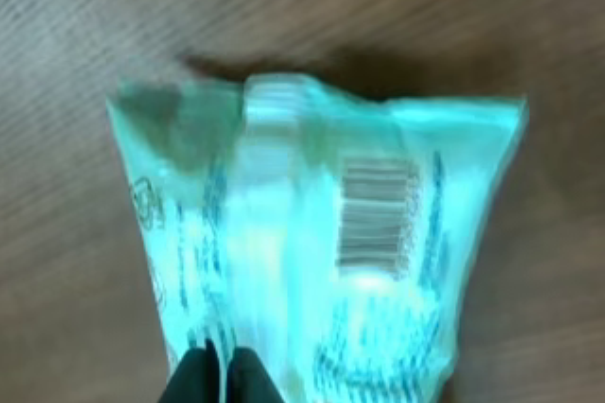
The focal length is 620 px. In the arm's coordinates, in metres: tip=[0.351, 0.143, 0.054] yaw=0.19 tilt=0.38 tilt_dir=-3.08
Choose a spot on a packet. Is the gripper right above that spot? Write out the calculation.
Packet: pixel (312, 190)
Going straight down, the gripper lands at: (280, 269)
Error right in the picture ~ 0.005 m
Error up in the picture ~ 0.017 m
Picture right, in the arm's axes = (cos(yaw), sin(yaw)) = (cos(0.19), sin(0.19)) = (0.982, 0.189)
Picture up, in the arm's axes = (-sin(yaw), cos(yaw)) = (-0.189, 0.982)
Move = error right * picture right + error up * picture up = 0.005 * (0.982, 0.189) + 0.017 * (-0.189, 0.982) = (0.002, 0.018) m
Target = tip + move = (0.351, 0.143) + (0.002, 0.018) = (0.353, 0.161) m
Length of the move = sqrt(0.002**2 + 0.018**2) = 0.018 m
Lined up (within 0.02 m)? 0.018 < 0.02, so yes
